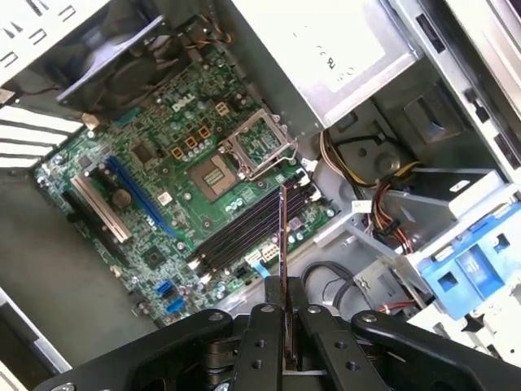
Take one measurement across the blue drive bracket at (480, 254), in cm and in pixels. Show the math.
Real size ≈ 4.4 cm
Edges: (465, 233), (503, 286)
Size in the image = √((503 − 465)² + (286 − 233)²) = 65 px
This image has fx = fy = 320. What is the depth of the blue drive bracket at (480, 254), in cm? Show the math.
Depth = focal length × real size / size in the image = 320 × 4.4 / 65 = 21.7 cm
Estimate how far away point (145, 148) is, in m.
0.351
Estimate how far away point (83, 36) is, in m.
0.198
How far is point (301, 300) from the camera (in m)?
0.134
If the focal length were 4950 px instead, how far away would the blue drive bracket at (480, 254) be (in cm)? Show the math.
Depth = focal length × real size / size in the image = 4950 × 4.4 / 65 = 335.1 cm
